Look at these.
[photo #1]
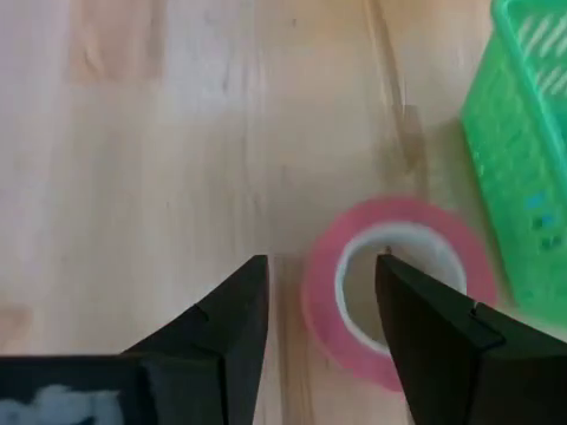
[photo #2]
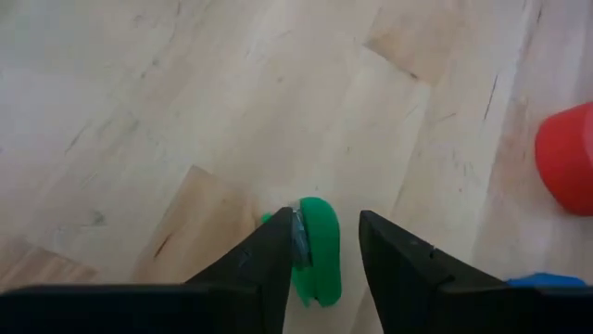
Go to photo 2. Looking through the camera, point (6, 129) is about eleven centimetres away.
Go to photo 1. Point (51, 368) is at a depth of four centimetres.
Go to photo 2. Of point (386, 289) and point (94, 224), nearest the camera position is point (386, 289).
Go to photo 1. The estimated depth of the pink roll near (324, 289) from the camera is twelve centimetres.
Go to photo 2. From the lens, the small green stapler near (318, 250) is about eleven centimetres away.
